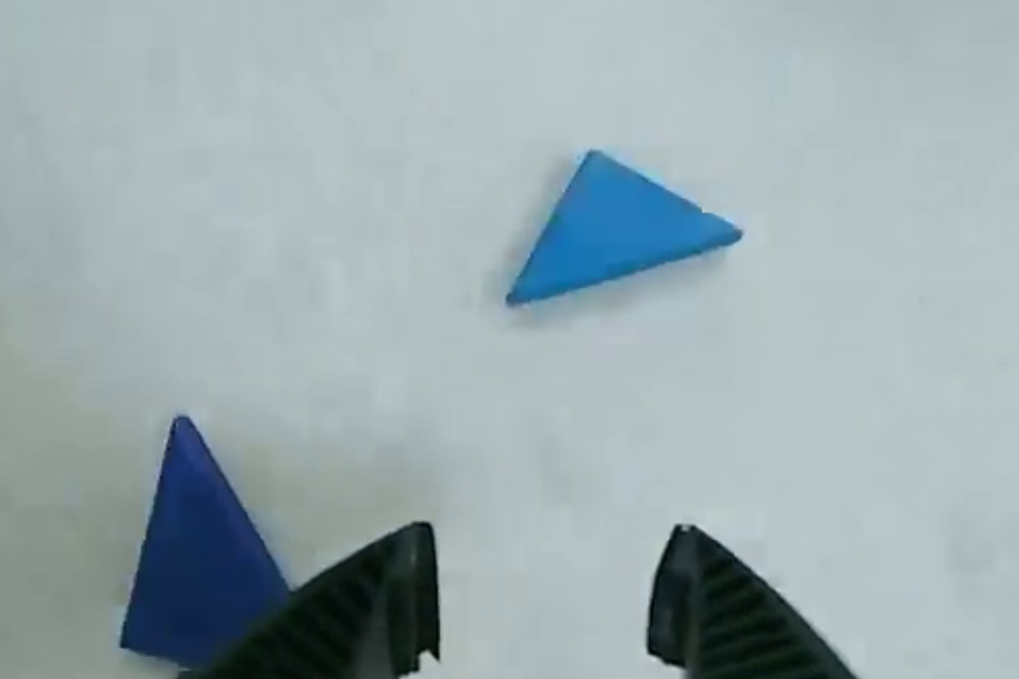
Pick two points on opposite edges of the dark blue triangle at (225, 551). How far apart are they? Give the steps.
Actual span ≈ 2.7 cm
Endpoints: (145, 532), (274, 563)
Span in pixels = √((274 − 145)² + (563 − 532)²) = 133 px
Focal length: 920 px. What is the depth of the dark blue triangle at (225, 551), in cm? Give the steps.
Depth = focal length × actual span / span in pixels = 920 × 2.7 / 133 = 18.7 cm
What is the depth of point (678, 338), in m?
0.183
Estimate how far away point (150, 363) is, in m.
0.193
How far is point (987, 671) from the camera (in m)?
0.179
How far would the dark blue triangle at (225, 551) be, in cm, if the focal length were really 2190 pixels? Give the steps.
Depth = focal length × actual span / span in pixels = 2190 × 2.7 / 133 = 44.5 cm
